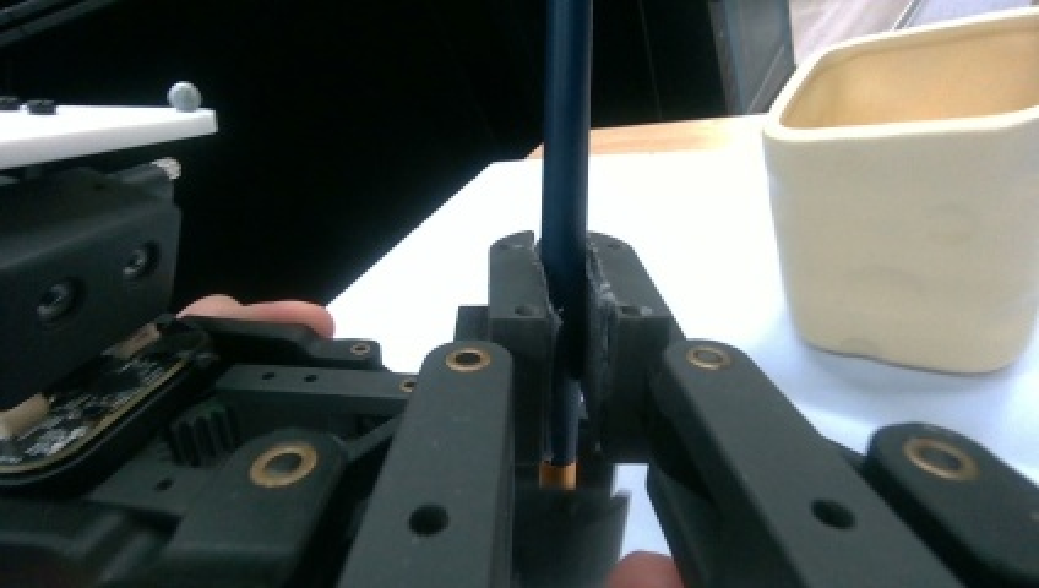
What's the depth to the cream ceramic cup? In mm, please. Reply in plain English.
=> 165 millimetres, roughly.
